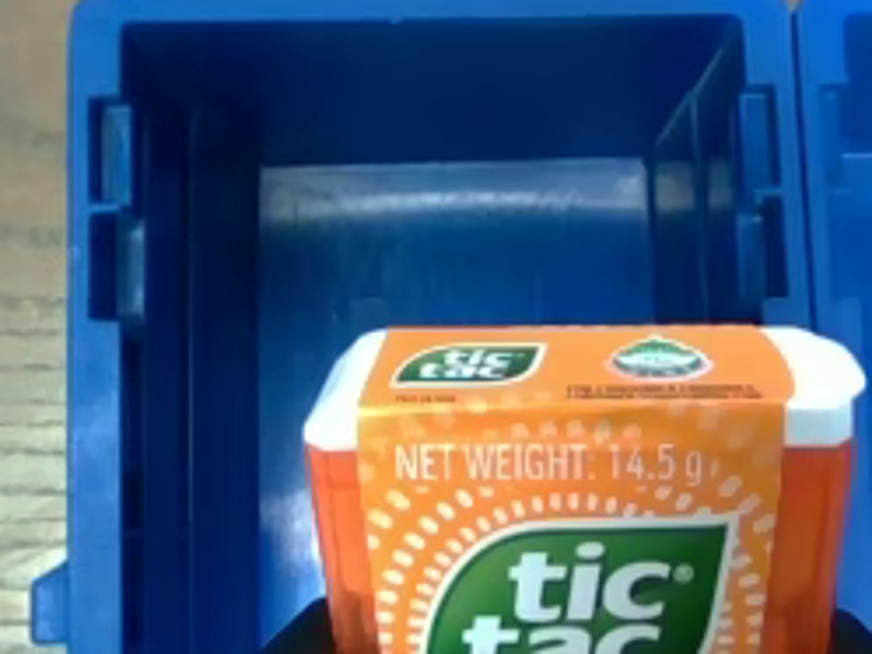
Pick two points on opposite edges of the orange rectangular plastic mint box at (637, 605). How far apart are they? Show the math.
True span ≈ 3.5 cm
Edges: (334, 605), (831, 605)
Span in pixels = 831 - 334 = 497 px
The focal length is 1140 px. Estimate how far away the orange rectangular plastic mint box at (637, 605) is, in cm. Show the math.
Distance = focal length * true span / span in pixels = 1140 * 3.5 / 497 = 8.0 cm
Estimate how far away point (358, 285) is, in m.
0.225
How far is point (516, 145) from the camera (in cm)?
21.8
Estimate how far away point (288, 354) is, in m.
0.221
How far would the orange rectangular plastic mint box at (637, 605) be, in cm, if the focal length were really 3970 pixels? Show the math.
Distance = focal length * true span / span in pixels = 3970 * 3.5 / 497 = 28.0 cm
